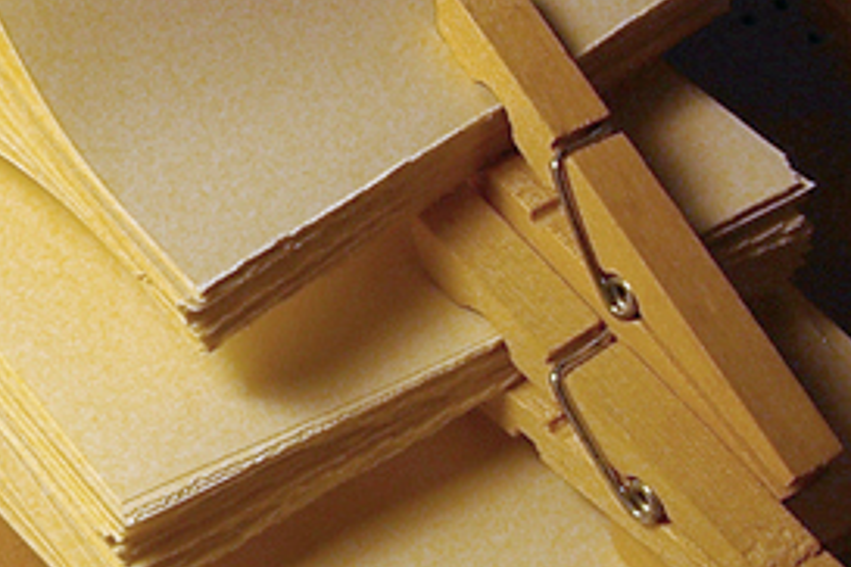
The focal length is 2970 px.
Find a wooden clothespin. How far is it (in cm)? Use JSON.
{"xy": [628, 232], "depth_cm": 37.5}
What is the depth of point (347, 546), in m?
0.40
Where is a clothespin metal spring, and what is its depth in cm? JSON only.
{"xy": [581, 228], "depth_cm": 38.0}
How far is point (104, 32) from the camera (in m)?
0.37
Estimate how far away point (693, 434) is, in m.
0.38
